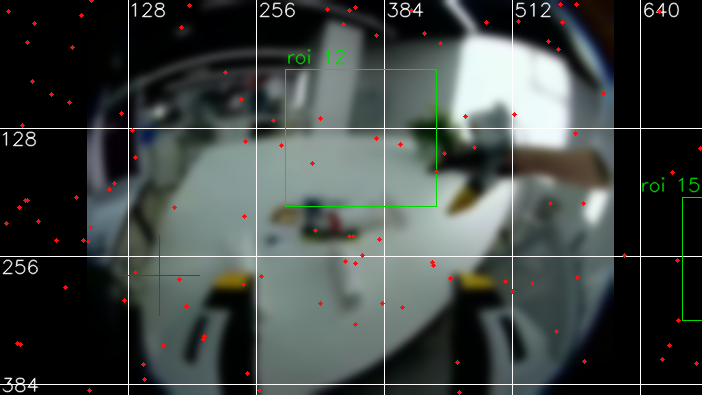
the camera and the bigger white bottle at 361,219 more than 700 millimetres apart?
no
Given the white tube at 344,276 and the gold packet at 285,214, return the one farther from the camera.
gold packet
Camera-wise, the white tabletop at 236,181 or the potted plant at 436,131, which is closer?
white tabletop
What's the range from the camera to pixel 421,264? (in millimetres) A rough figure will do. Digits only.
304
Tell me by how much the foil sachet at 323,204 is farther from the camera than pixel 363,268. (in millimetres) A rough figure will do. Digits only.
144
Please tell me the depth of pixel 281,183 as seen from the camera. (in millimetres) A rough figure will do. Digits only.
500
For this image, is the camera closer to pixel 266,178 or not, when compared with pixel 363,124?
yes
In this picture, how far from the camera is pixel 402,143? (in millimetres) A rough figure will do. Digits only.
1338
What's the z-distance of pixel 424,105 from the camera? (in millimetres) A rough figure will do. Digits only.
2357
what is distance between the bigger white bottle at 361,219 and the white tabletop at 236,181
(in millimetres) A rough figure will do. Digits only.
429
